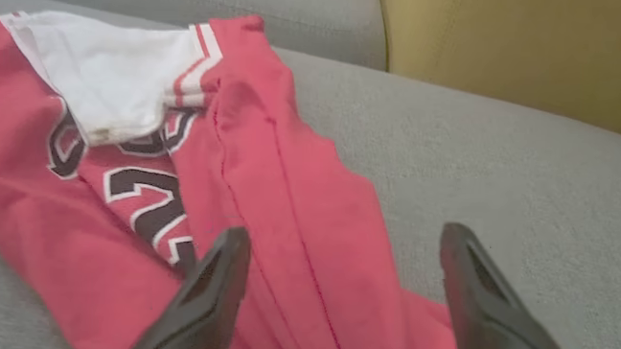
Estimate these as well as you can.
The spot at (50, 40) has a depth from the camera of 0.27 meters.
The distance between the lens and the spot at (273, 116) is 0.20 meters.
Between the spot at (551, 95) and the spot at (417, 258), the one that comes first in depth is the spot at (417, 258).
